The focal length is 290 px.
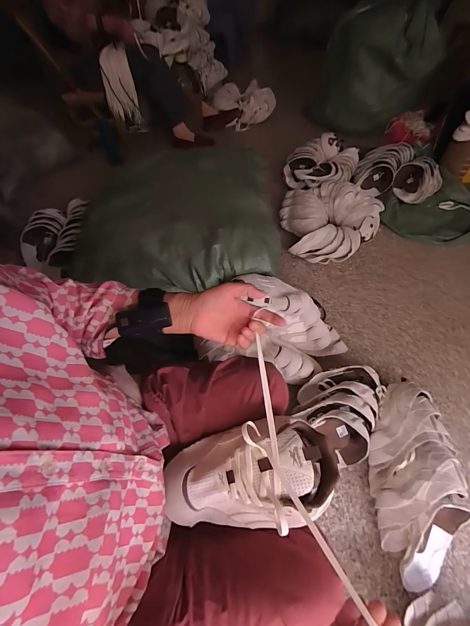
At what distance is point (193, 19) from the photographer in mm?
1337

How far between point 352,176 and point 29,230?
4.666ft

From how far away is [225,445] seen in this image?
409 mm

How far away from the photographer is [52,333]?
0.908 ft

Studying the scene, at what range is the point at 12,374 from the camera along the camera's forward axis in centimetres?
22.7

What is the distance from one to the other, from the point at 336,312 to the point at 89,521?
0.978m

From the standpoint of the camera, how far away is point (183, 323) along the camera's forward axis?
415 mm

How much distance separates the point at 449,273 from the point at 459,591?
993 millimetres

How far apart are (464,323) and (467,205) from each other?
0.640 meters

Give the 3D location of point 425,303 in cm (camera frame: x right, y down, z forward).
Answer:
(72.8, -3.6, 109.8)

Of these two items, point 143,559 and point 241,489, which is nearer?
point 143,559

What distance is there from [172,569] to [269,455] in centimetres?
17.6

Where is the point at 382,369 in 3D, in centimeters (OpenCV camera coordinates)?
(48.4, 18.6, 94.4)

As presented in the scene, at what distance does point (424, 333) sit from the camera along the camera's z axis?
1.020 m

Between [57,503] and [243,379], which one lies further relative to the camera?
[243,379]

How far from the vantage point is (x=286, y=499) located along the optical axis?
35.2 centimetres

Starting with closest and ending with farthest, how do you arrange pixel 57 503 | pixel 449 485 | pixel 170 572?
pixel 57 503 < pixel 170 572 < pixel 449 485

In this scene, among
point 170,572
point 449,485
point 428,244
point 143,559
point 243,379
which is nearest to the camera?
point 143,559

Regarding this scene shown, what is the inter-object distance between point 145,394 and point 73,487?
0.203m

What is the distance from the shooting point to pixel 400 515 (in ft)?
2.101

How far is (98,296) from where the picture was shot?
1.312 feet

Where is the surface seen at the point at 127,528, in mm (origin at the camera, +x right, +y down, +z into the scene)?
(-111, 222, 295)

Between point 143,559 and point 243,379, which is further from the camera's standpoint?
point 243,379
